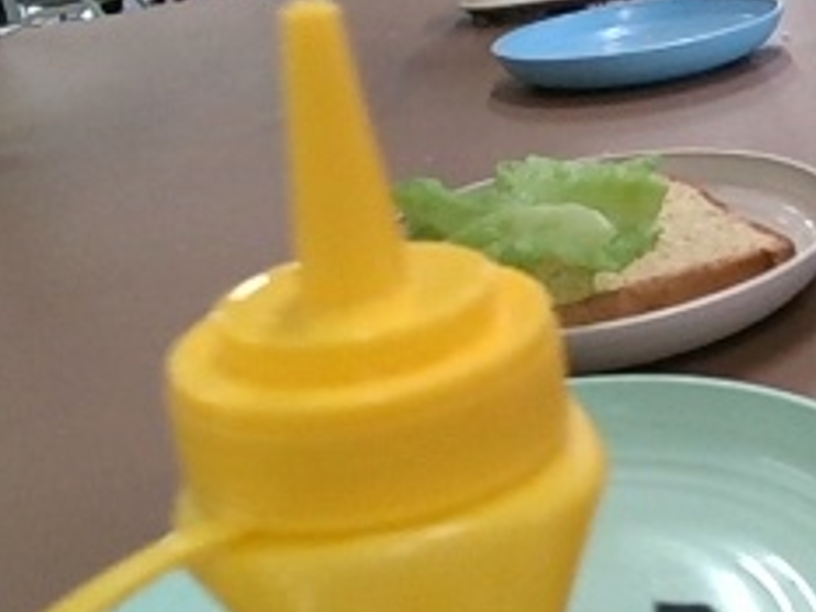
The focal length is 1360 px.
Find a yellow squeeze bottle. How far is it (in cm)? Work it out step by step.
Position in the image: (390, 445)
Opposite edges: (180, 508), (593, 508)
Span in pixels = 593 - 180 = 413 px
True span ≈ 3.5 cm
Distance from the camera = focal length * true span / span in pixels = 1360 * 3.5 / 413 = 11.5 cm
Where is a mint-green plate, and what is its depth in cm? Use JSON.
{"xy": [761, 505], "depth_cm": 34.7}
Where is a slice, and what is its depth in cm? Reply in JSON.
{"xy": [709, 250], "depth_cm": 49.3}
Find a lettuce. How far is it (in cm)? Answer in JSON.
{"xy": [562, 218], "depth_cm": 43.9}
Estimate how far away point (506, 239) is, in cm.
46.7
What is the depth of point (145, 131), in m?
0.98
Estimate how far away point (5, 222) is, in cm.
78.2
